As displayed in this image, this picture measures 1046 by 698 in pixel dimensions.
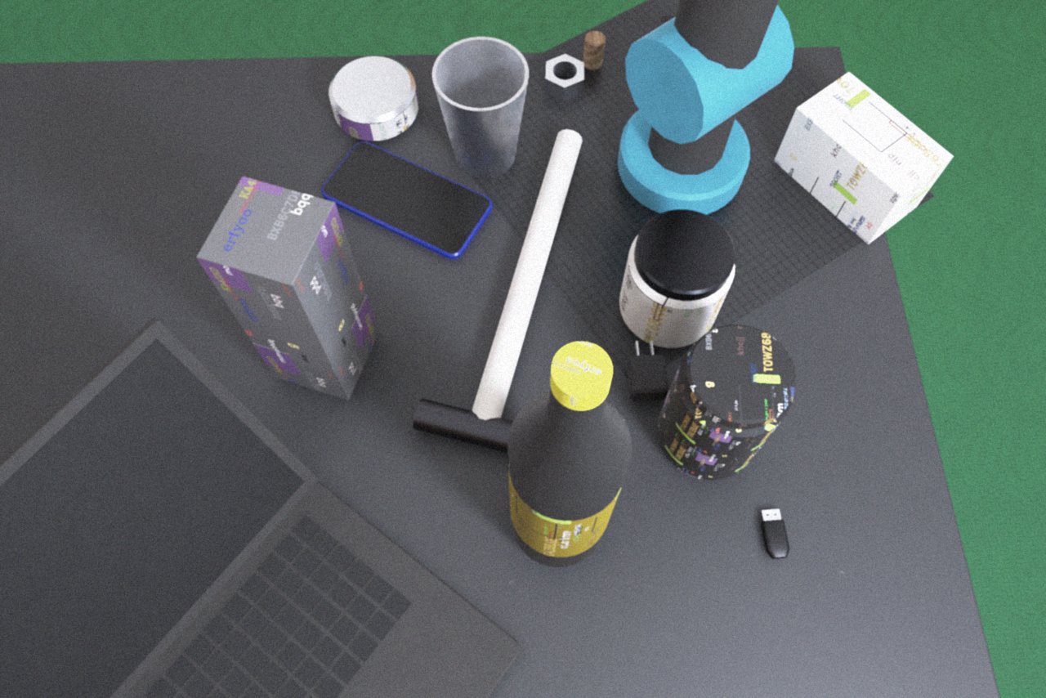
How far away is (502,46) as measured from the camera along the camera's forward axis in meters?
0.762

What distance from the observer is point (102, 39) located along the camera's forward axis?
2111 millimetres

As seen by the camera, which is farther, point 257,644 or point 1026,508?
point 1026,508

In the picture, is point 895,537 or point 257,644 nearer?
point 257,644

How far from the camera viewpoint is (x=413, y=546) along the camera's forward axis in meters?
0.681

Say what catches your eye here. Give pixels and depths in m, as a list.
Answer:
- cylinder (594,50): 0.866 m
- cup (482,86): 0.806 m

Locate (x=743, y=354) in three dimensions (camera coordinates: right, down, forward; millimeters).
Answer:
(157, 4, 609)

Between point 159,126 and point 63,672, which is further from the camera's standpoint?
point 159,126

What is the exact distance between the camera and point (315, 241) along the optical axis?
0.569 metres

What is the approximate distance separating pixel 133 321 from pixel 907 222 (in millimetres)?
1661

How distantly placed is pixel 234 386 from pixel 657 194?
416 mm

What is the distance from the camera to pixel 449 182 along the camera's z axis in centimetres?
82.1

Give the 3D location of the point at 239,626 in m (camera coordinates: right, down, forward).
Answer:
(-0.213, 0.209, 0.642)

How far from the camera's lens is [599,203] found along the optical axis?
82.2 centimetres

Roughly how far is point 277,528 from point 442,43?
1690 millimetres

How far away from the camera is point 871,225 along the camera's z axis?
78.3cm

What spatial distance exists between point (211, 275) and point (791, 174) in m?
0.549

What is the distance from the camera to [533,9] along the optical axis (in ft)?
7.081
